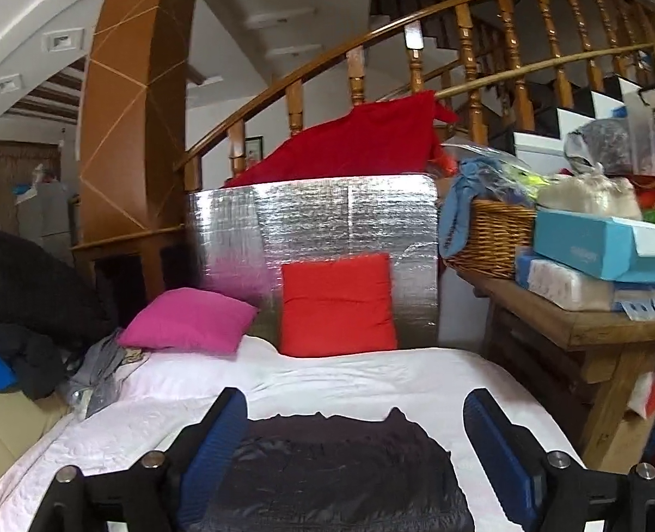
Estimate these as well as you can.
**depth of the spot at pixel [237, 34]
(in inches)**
109.6 in

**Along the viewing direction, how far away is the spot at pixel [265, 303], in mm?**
1347 mm

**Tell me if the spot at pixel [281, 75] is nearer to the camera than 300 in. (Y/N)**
Y

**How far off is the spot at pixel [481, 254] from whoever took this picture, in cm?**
85.7 cm

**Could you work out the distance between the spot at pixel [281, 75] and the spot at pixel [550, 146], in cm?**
413.3 cm

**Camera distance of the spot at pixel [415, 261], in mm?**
1256 mm

